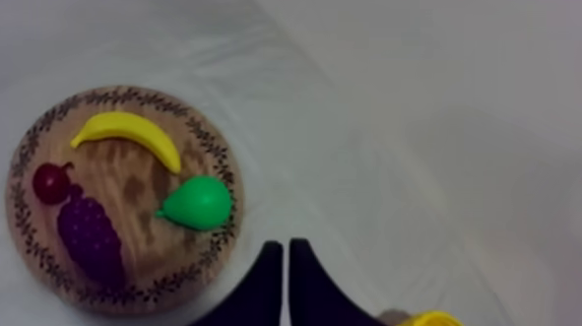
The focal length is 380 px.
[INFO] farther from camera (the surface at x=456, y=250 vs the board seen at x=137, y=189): The surface at x=456, y=250
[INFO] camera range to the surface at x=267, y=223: 47.1 cm
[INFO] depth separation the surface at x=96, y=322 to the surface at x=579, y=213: 7.7 cm
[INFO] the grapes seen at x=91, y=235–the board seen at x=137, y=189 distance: 9.5 cm
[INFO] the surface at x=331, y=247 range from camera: 48.7 cm
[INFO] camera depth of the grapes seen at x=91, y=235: 34.2 cm
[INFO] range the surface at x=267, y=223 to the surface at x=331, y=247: 9.0 cm
